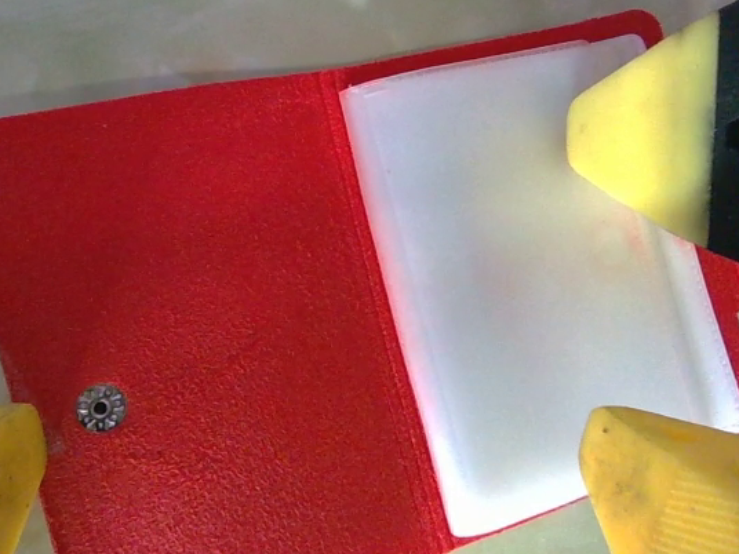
claw alignment to the wallet at column 193, row 299 (inches; use signs: + is right and up) = -0.9, 0.3
the wallet at column 193, row 299 forward offset from the fingertips along the gripper's pointing direction (inches) = 0.8
